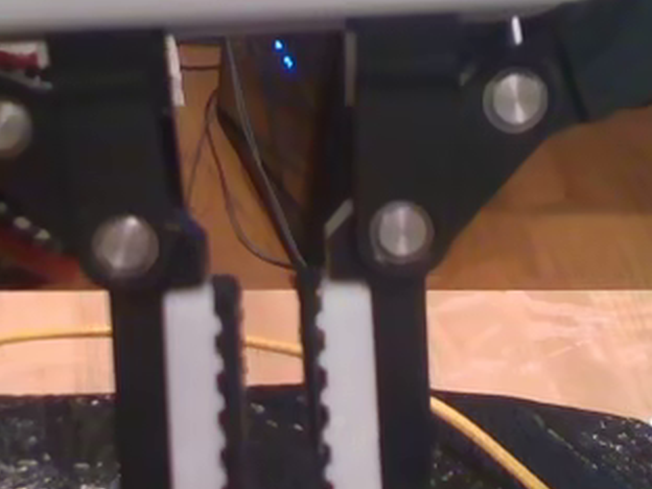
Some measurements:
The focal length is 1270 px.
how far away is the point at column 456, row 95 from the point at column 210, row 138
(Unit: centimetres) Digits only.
209.2
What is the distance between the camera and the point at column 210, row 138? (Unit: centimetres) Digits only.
221.6
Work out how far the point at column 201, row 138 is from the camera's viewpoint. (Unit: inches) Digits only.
86.9
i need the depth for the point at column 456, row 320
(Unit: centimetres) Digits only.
70.3
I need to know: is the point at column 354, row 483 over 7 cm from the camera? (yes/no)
Yes
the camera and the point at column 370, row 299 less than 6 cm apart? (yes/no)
No
